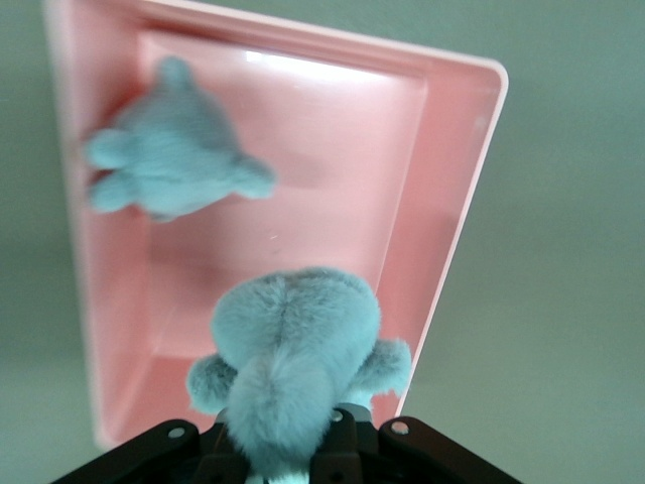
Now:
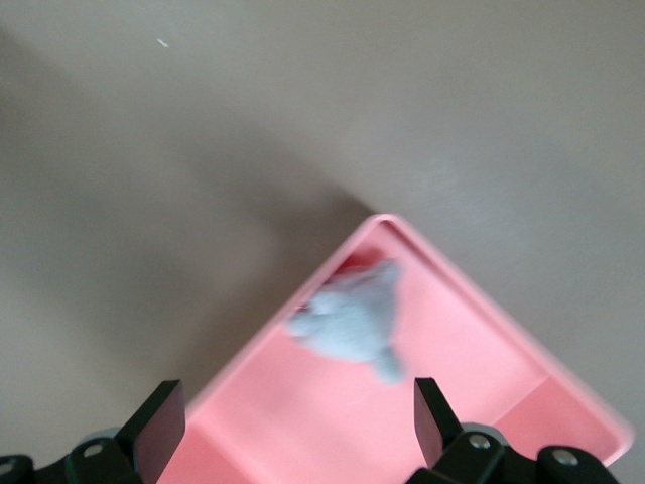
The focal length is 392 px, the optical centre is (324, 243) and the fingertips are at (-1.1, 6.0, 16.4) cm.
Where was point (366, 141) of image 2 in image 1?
out of view
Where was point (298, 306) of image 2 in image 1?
[86, 176]
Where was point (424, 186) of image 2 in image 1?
out of view
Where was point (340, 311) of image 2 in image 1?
[138, 151]
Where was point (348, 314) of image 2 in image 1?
[152, 148]
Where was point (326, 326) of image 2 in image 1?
[139, 178]
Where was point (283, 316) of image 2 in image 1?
[78, 198]
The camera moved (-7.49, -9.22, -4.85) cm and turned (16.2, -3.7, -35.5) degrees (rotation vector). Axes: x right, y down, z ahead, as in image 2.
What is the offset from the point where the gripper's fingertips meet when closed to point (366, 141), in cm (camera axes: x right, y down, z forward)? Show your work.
Same point in image 1: out of view, so can't triangulate
Depth by eye ~ 35.8 cm
Right of the camera = (x - centre x) * depth / focal length = (366 - 324) * 35.8 / 392 = 3.8 cm
Down from the camera = (y - centre y) * depth / focal length = (141 - 243) * 35.8 / 392 = -9.3 cm
From the fingertips = (right, down, depth) - fingertips = (3.8, -9.3, 35.8) - (-1.1, 6.0, 16.4) = (4.9, -15.3, 19.4) cm
Would closing now pinch that exact spot? no
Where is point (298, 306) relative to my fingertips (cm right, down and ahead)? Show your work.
Same point in image 1: (86, 176)
Lens distortion: small
Corrected for the turn = (86, 176) rotated by (-16.2, 3.7, 35.5) degrees = (173, 173)
Shift in y = 173 - 306 = -133 px
Pixels from centre = 173 - 243 = -70 px
Depth = (focal length * move down - pixels from centre * move ahead) / shift = (392 * (-9.22) - (-70) * (-4.85)) / (-133) = (-3614.24 - 339.5) / (-133) = -3953.74 / (-133) = 29.7 cm
Right of the camera = (x - centre x) * depth / focal length = (298 - 324) * 29.7 / 392 = -2.0 cm
Down from the camera = (y - centre y) * depth / focal length = (306 - 243) * 29.7 / 392 = 4.8 cm
From the fingertips = (right, down, depth) - fingertips = (-2.0, 4.8, 29.7) - (-1.1, 6.0, 16.4) = (-0.9, -1.2, 13.3) cm
Would closing now pinch that exact spot? no
